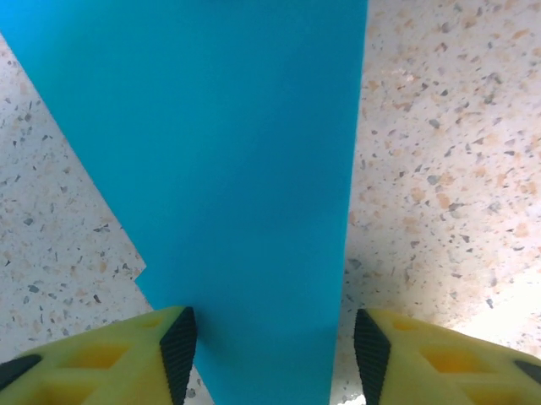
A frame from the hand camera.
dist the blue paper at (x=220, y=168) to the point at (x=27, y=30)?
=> 3.8 inches
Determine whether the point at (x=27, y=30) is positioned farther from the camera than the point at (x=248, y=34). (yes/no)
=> Yes
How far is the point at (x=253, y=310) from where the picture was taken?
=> 4.2 inches
